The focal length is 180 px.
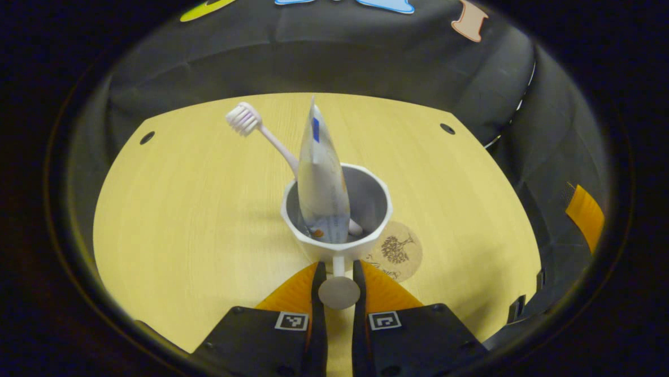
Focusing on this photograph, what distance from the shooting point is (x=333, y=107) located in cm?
42.6

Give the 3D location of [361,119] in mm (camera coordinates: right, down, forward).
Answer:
(64, -191, 409)

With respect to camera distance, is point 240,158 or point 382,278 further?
point 240,158

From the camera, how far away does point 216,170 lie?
26.2 centimetres

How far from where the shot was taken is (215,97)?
42.5 centimetres

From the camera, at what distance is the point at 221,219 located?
0.216 meters

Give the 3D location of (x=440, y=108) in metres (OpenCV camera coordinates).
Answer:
(0.399, -0.346, 0.541)

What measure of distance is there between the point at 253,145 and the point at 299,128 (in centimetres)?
10.5

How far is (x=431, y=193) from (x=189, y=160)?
1.534 ft

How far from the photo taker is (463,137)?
464mm

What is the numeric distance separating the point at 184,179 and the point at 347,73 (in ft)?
1.678

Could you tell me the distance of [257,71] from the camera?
0.385 m

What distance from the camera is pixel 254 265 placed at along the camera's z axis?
7.53 inches

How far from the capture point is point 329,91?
48.6 cm

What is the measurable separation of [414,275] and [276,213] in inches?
8.58

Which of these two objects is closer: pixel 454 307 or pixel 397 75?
pixel 454 307

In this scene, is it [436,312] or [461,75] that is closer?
[436,312]

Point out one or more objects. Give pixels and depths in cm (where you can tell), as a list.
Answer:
- white toothbrush (248,122)
- round cork coaster (398,251): 22.7 cm
- white cup (366,208): 17.6 cm
- light wooden desktop (176,208)
- toothpaste tube (320,180)
